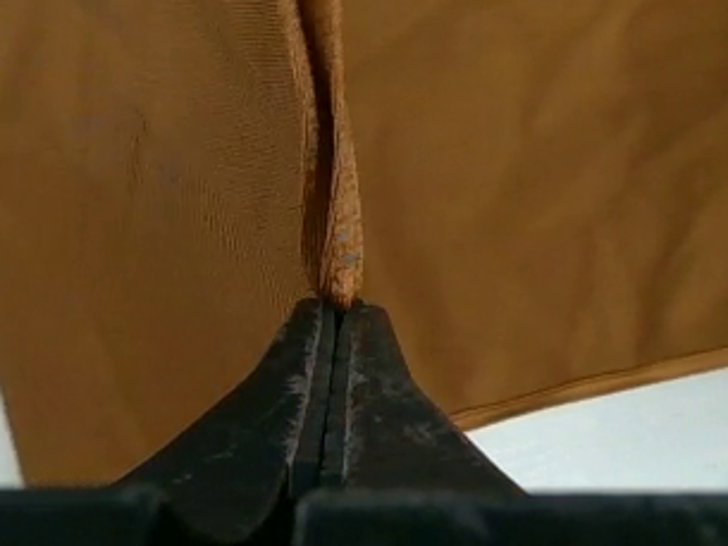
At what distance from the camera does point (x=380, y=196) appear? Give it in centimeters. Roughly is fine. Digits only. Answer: 30
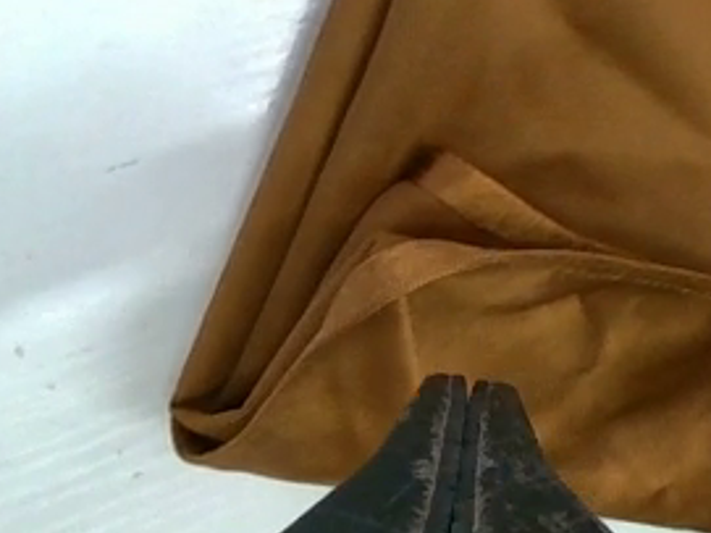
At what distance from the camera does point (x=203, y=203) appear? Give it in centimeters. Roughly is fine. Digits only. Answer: 19
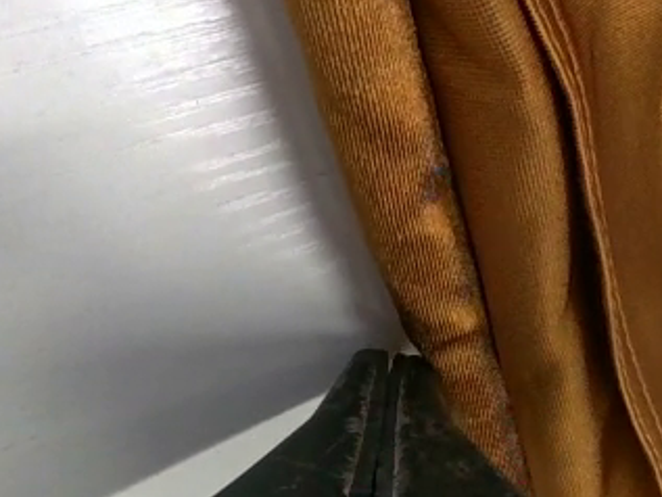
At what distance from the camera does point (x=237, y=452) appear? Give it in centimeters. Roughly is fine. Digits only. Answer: 15
